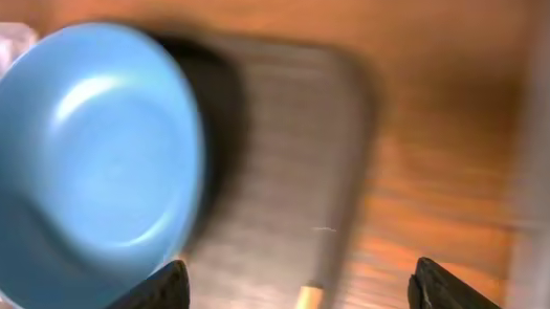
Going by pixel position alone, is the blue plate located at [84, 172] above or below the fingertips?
The blue plate located at [84, 172] appears above the fingertips in the image.
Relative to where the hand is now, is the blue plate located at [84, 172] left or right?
Left, that's it.
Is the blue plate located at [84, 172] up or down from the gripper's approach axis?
It's down in the gripper's frame.
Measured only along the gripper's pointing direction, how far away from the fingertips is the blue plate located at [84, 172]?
About 180 mm.
